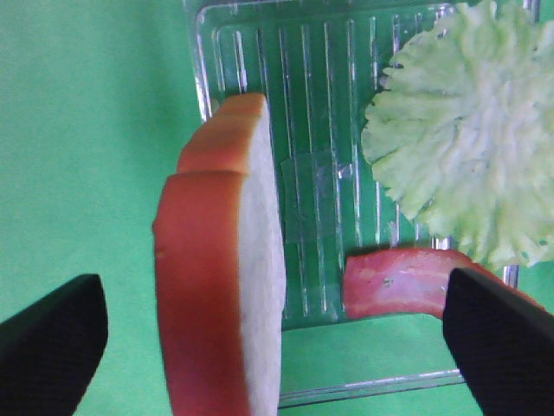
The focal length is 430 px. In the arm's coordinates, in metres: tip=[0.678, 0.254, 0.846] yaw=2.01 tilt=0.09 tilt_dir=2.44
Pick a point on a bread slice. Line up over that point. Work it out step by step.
Bread slice: at (220, 263)
Where the gripper would land: (272, 286)
Offset right in the image: about -0.015 m
Offset up in the image: about 0.022 m
Image right, in the arm's axes = (cos(yaw), sin(yaw)) = (cos(2.01), sin(2.01)) = (-0.425, 0.905)
Image up, in the arm's axes = (-sin(yaw), cos(yaw)) = (-0.905, -0.425)
Move = offset right * image right + offset up * image up = -0.015 * (-0.425, 0.905) + 0.022 * (-0.905, -0.425) = (-0.014, -0.023) m
Target = tip + move = (0.678, 0.254) + (-0.014, -0.023) = (0.664, 0.231) m
Length of the move = sqrt((-0.014)^2 + (-0.023)^2) = 0.027 m
Already lined up (within 0.02 m)? 0.027 >= 0.02, so no
